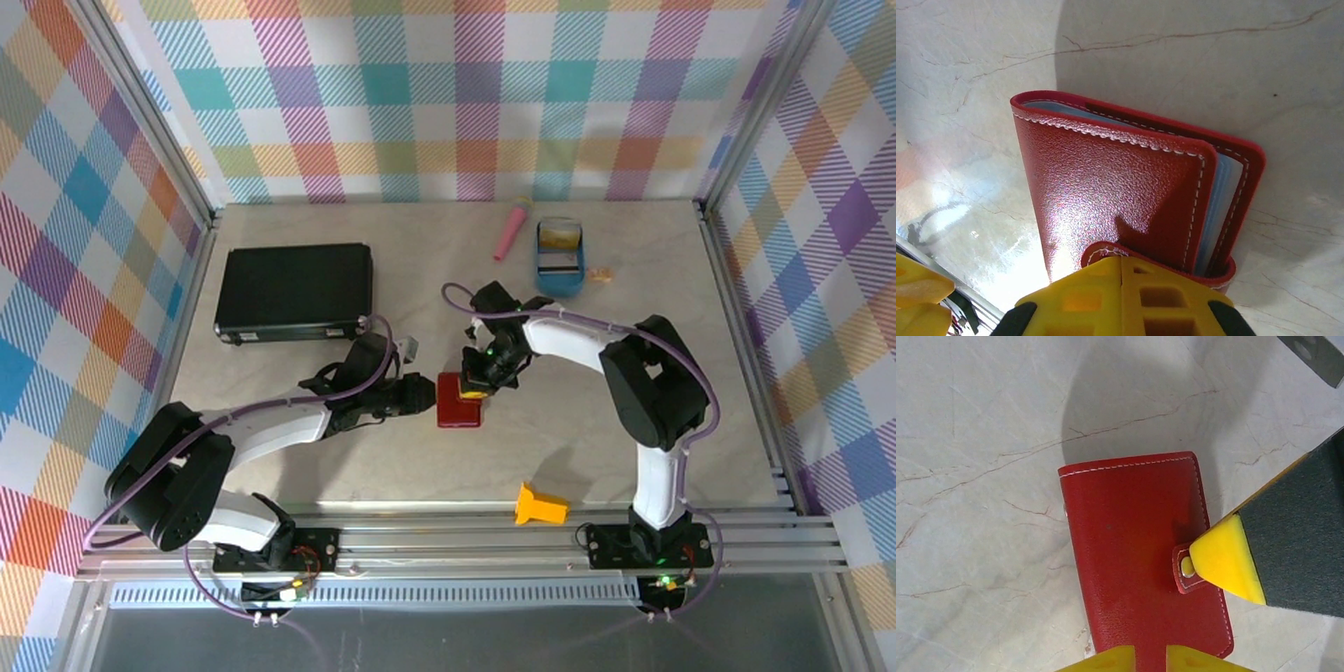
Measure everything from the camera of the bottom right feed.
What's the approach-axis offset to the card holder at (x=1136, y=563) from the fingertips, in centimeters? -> 5.2 centimeters
